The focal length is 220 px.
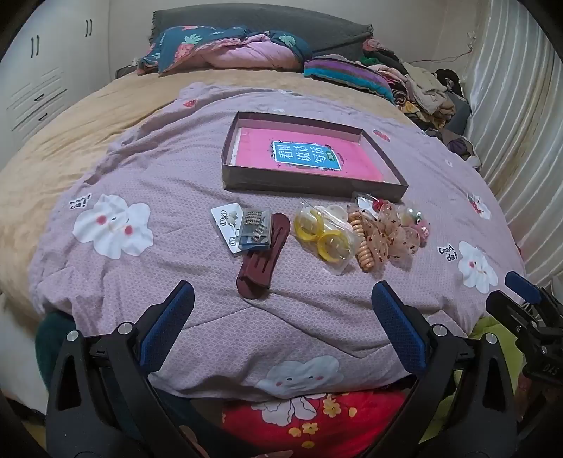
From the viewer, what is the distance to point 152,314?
7.3cm

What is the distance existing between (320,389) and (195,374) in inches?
6.21

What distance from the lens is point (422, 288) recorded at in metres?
0.23

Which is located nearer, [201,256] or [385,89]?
[201,256]

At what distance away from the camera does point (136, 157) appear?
325mm

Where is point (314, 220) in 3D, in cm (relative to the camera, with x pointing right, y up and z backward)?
(3.8, 0.5, -24.3)

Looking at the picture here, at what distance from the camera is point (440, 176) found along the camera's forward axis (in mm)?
464

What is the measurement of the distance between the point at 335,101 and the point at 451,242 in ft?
2.14

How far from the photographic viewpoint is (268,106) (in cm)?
54.6

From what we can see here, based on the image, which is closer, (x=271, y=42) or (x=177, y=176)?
(x=177, y=176)

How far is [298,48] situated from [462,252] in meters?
1.40

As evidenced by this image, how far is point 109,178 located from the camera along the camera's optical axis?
0.924 ft

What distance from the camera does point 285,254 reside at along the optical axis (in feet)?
0.80

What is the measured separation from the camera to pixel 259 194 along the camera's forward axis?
0.30 metres

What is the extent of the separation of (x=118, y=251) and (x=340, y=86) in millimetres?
1336

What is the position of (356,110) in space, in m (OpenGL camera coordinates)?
(0.284, 0.427, -0.695)

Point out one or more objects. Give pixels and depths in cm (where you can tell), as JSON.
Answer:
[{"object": "quilt", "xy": [176, 183], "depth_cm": 28.3}, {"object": "shallow brown box", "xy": [310, 185], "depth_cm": 30.4}, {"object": "curtain", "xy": [521, 123]}, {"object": "earring card", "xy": [225, 226], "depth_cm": 24.8}, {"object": "tan sheet", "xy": [88, 116]}, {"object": "maroon hair clip", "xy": [262, 257], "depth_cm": 22.5}]

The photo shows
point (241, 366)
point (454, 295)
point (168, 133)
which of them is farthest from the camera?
point (168, 133)
